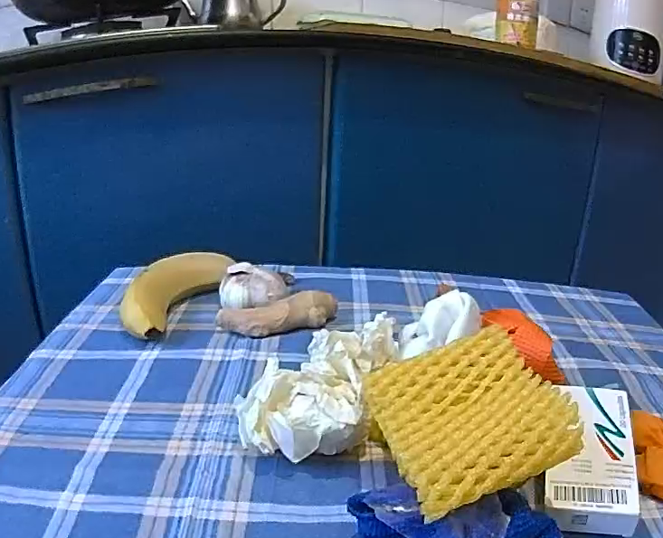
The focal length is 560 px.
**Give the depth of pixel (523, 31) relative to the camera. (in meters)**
0.873m.

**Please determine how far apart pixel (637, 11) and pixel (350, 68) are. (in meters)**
0.701m.

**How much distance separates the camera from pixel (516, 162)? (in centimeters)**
80.7cm.

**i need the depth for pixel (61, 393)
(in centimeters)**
33.2cm.

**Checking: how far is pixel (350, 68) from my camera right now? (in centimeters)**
67.7cm.

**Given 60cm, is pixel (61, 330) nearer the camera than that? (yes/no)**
Yes.

